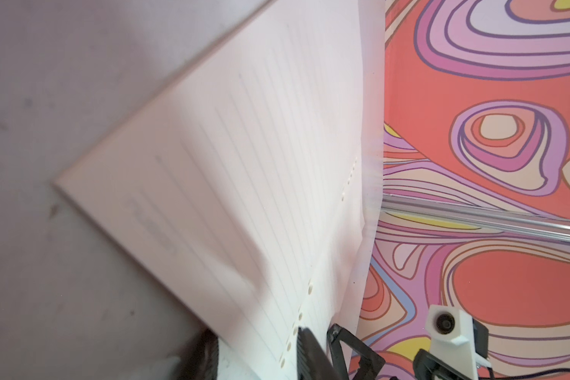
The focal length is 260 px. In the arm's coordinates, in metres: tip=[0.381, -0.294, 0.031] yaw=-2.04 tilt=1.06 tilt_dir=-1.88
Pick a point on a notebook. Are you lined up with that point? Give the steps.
Notebook: pixel (221, 184)
Where the gripper would land if lowered vertically: (229, 330)
Error right in the image ≈ -0.002 m
Error up in the image ≈ 0.056 m
Image right, in the arm's axes = (cos(yaw), sin(yaw)) = (cos(-2.04), sin(-2.04)) = (-0.452, -0.892)
Image up, in the arm's axes = (-sin(yaw), cos(yaw)) = (0.892, -0.452)
Move = error right × image right + error up × image up = -0.002 × (-0.452, -0.892) + 0.056 × (0.892, -0.452) = (0.051, -0.024) m
Goal = tip + move = (0.381, -0.294) + (0.051, -0.024) = (0.432, -0.318) m
Length of the move = √(0.051² + (-0.024)²) = 0.056 m
Lined up (within 0.02 m)? 0.056 ≥ 0.02, so no
